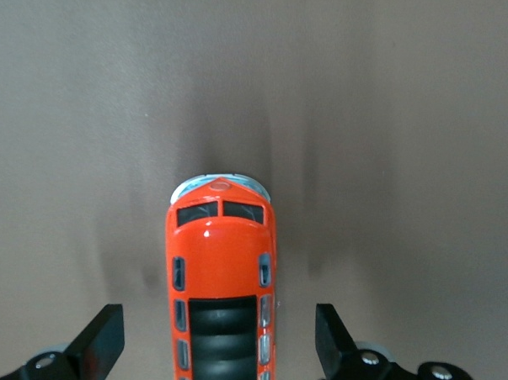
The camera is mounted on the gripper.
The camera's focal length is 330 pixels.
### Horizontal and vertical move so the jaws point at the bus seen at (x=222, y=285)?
Right 0.3 centimetres / up 2.7 centimetres.

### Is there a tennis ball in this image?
Nope.

